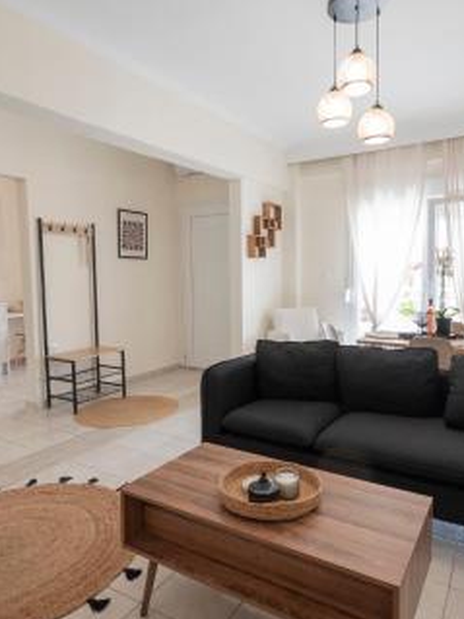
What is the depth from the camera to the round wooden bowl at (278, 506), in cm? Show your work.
Edges: (218, 489), (322, 489)
True size across the view ~ 35.8 cm
Size in pixels = 322 - 218 = 104 px
Focal length ~ 440 px
Depth = focal length * true size / size in pixels = 440 * 35.8 / 104 = 151.5 cm
